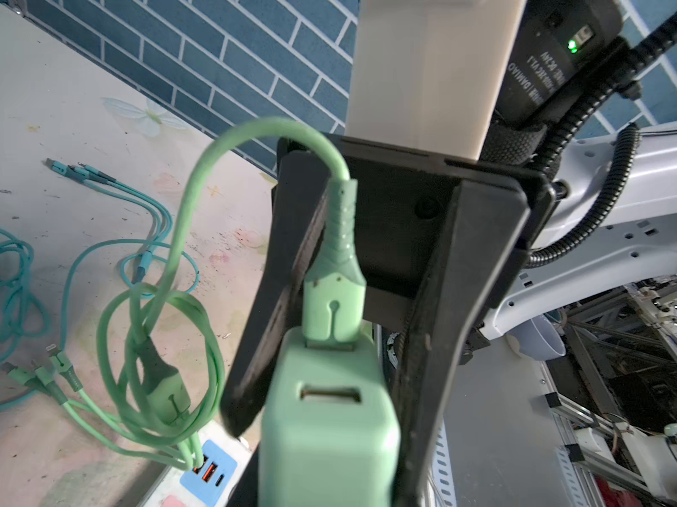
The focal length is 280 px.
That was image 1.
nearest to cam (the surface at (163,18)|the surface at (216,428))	surface at (216,428)
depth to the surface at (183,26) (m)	0.479
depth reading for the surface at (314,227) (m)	0.087
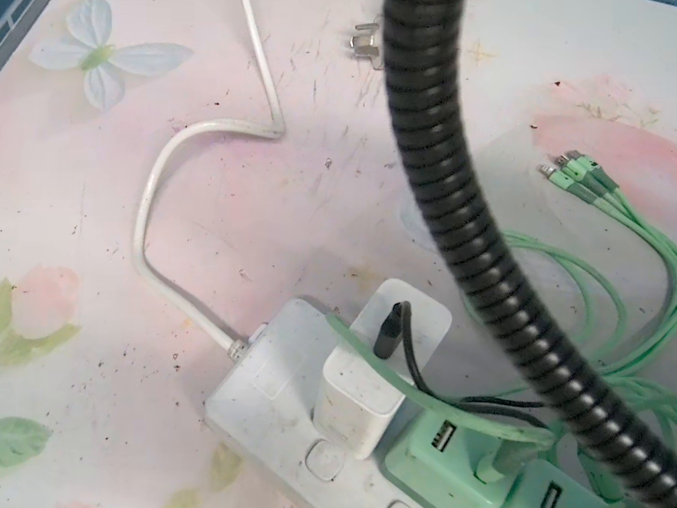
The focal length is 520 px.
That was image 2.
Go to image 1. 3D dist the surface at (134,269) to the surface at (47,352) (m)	0.105
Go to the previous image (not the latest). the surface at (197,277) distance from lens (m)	0.341
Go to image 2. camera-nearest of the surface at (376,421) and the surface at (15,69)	surface at (376,421)
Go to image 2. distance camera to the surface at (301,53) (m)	0.423
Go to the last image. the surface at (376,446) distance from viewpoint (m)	0.232
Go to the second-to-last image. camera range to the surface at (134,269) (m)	0.304
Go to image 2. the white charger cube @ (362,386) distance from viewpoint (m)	0.197
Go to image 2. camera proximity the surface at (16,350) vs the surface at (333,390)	surface at (333,390)
